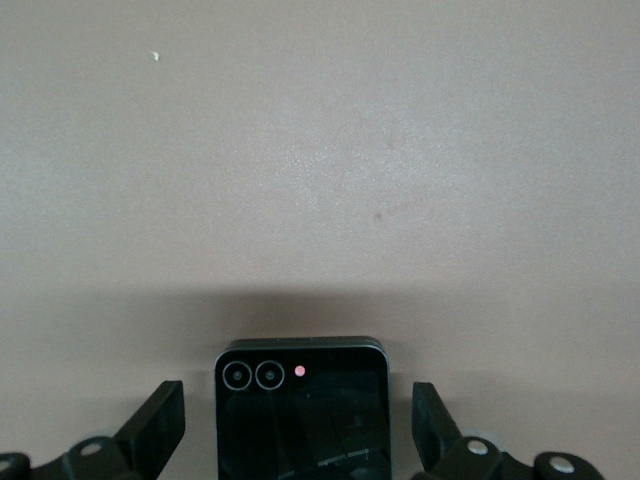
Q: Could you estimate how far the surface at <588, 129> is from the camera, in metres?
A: About 0.168 metres from the camera.
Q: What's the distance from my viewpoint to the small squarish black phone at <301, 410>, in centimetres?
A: About 15.6 centimetres from the camera.
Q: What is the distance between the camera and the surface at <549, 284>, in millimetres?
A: 168 millimetres.
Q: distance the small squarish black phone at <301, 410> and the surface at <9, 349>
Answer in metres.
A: That's roughly 0.133 metres.
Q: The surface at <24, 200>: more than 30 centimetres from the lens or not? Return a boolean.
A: false
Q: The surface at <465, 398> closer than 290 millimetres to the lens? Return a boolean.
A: true
